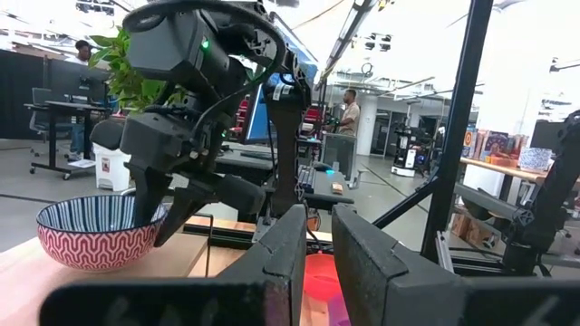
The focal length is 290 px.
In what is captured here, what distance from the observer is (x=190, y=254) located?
372 mm

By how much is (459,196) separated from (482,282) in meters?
4.002

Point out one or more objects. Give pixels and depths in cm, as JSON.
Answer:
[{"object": "shelf board", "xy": [26, 271], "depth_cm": 29.2}]

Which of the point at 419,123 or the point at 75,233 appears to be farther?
the point at 419,123

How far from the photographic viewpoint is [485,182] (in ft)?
11.170

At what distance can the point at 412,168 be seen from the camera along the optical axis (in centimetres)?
537.9

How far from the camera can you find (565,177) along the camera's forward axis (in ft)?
2.148

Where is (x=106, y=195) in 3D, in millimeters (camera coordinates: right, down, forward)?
(-240, 38, 376)

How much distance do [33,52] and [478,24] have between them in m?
6.392

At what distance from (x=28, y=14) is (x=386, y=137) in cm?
631.9

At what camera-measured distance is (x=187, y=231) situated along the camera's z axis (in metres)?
0.754

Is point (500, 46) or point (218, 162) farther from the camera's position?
point (500, 46)

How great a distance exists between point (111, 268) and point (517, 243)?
2.853 feet

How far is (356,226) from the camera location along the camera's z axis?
0.085m

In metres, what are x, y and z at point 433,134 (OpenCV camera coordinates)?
(2.556, -0.569, 5.299)

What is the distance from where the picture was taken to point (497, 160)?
9.928 ft

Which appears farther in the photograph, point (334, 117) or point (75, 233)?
point (334, 117)

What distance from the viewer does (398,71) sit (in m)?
5.104
